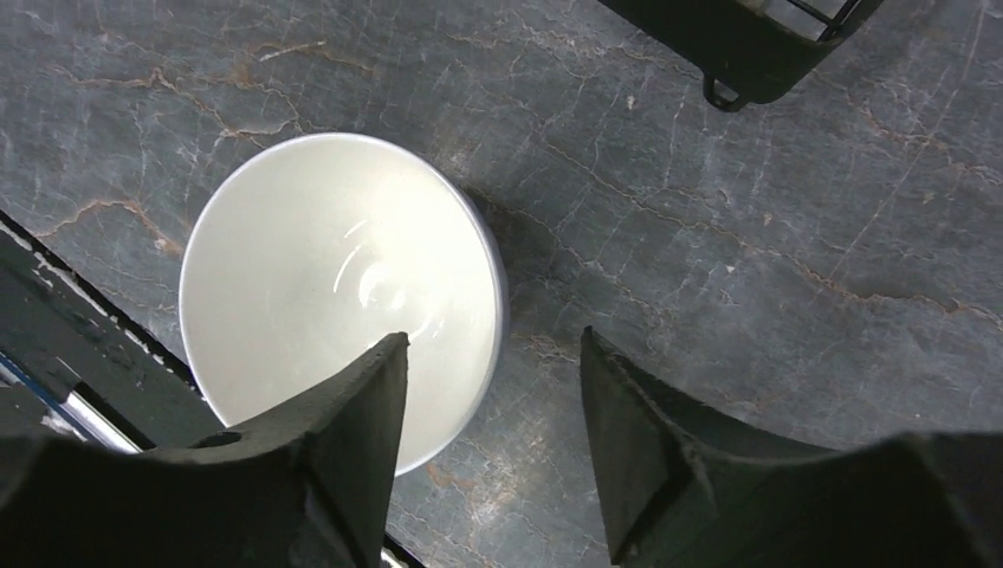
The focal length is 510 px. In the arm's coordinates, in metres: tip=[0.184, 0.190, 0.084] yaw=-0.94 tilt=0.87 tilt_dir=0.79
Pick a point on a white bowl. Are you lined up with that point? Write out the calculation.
White bowl: pixel (343, 253)
Going straight down, the gripper lands at: (499, 338)
Offset right in the image: about -0.075 m
Offset up in the image: about 0.028 m
Image right, in the arm's axes = (cos(yaw), sin(yaw)) = (cos(-0.94), sin(-0.94)) = (0.590, -0.808)
Image up, in the arm's axes = (-sin(yaw), cos(yaw)) = (0.808, 0.590)
Move = offset right * image right + offset up * image up = -0.075 * (0.590, -0.808) + 0.028 * (0.808, 0.590) = (-0.022, 0.077) m
Target = tip + move = (0.184, 0.190) + (-0.022, 0.077) = (0.162, 0.267) m
Distance to move = sqrt((-0.022)^2 + 0.077^2) = 0.080 m
Lined up (within 0.02 m)? 0.080 >= 0.02, so no
